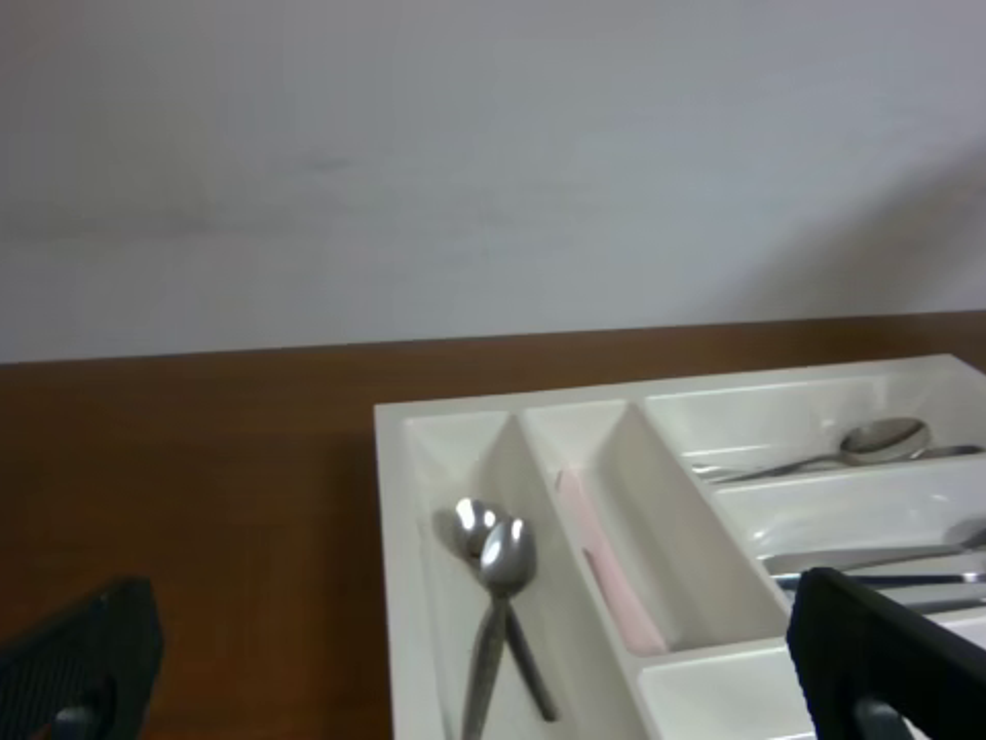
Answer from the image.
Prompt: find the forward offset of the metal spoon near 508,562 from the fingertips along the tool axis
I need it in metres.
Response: 0.208 m

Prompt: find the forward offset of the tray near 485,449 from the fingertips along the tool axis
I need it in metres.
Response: 0.305 m

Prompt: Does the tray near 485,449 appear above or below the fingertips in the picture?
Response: above

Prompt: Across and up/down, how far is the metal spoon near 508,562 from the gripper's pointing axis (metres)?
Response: right by 0.015 m, down by 0.179 m

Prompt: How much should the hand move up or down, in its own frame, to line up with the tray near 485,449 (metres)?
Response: down by 0.169 m

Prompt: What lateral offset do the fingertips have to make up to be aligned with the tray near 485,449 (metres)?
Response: right by 0.003 m

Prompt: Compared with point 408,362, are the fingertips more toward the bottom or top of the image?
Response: bottom

